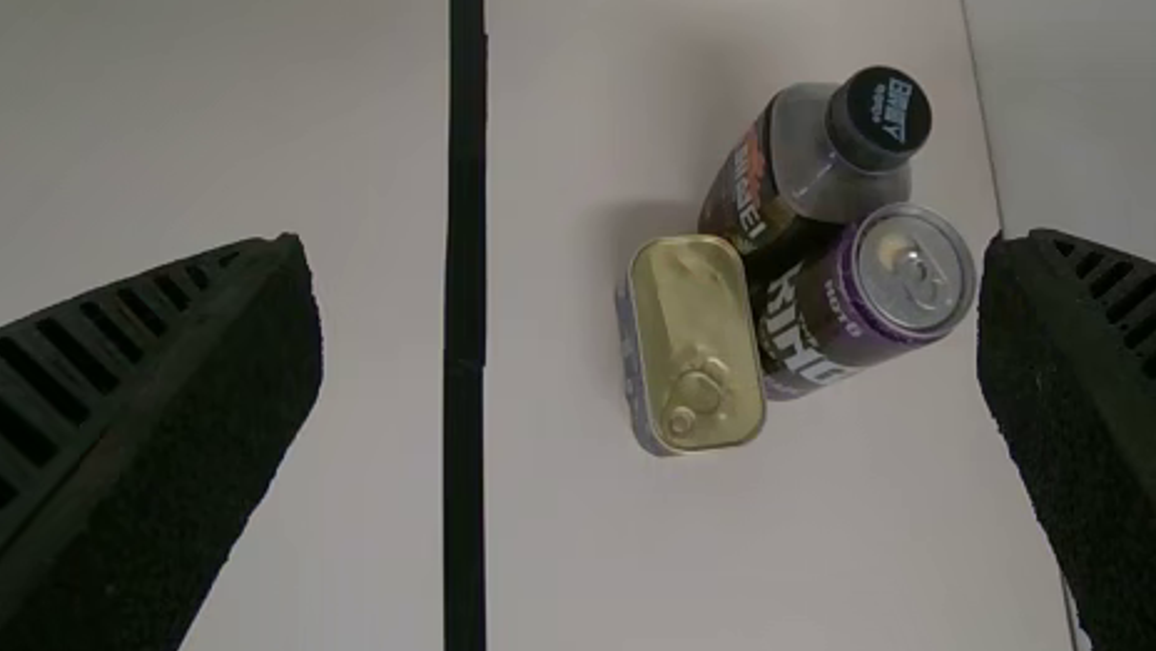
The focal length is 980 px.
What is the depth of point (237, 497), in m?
0.087
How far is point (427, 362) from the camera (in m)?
0.458
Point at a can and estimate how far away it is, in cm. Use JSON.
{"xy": [893, 285], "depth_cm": 37.8}
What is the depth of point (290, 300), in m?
0.098
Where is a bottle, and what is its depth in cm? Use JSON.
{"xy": [825, 155], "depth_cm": 40.4}
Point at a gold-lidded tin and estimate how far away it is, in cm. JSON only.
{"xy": [693, 372], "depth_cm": 44.7}
